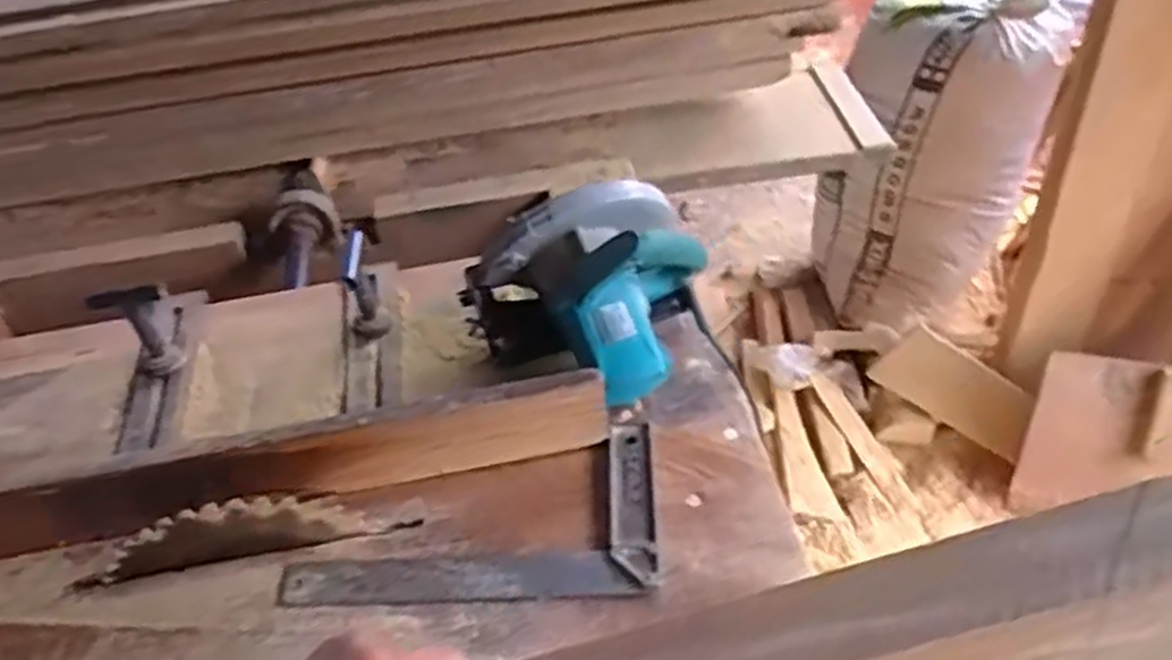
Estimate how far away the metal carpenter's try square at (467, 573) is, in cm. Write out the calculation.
Endpoints: (282, 571), (657, 550)
Physical size ≈ 35.7 cm
Size in the image = √((657 - 282)² + (571 - 550)²) = 376 px
Focal length ≈ 860 px
Depth = focal length × physical size / size in the image = 860 × 35.7 / 376 = 81.7 cm
